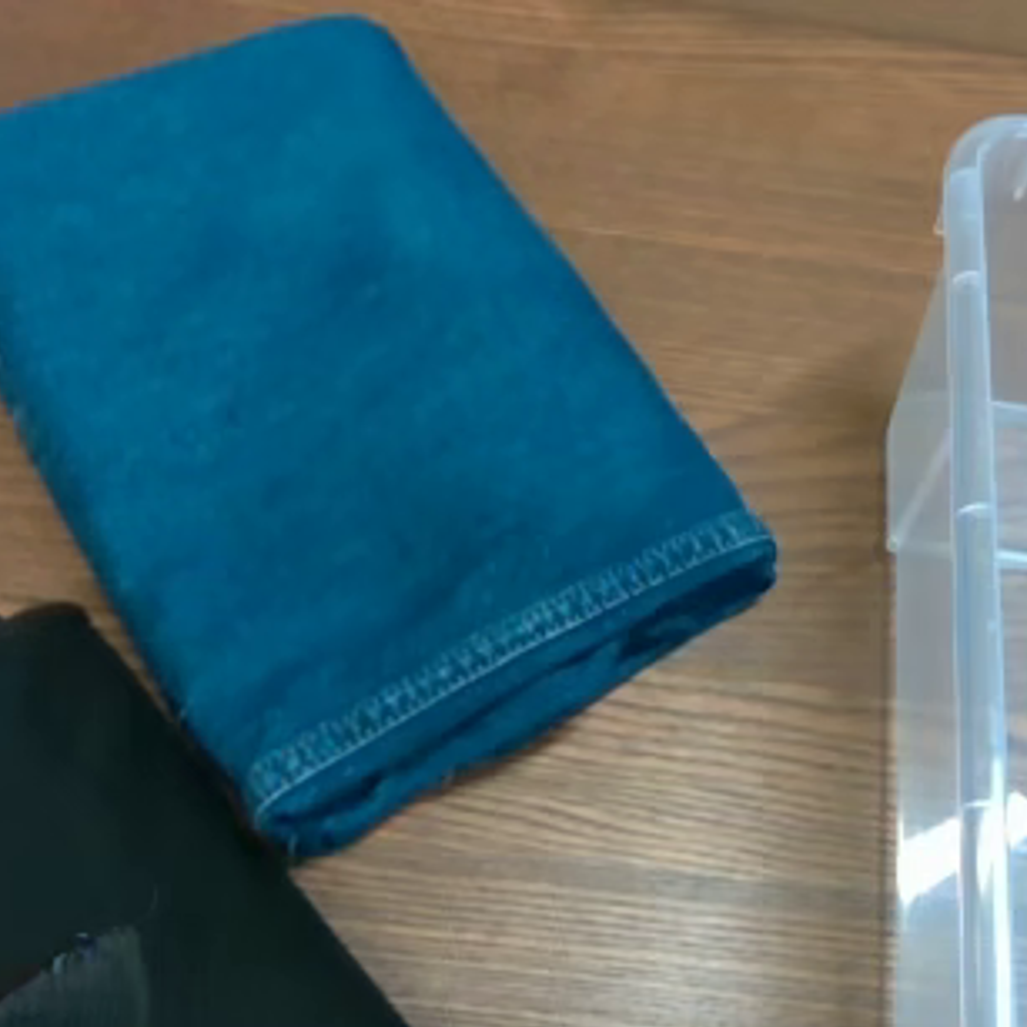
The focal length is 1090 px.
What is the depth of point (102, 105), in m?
0.383
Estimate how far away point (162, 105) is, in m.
0.390
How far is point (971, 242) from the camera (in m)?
0.324
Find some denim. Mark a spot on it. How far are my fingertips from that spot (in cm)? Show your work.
Where the fingertips would meet: pixel (649, 989), depth ≈ 9.5 cm
Denim: pixel (413, 523), depth ≈ 34.7 cm
Ahead = object depth − fingertip depth = 34.7 − 9.5 = 25.2 cm
Right of the fingertips ≈ -7.8 cm
Down from the fingertips ≈ -6.0 cm
Total distance = √(ahead² + right² + down²) = √(25.2² + (-7.8)² + (-6.0)²) = 27.1 cm
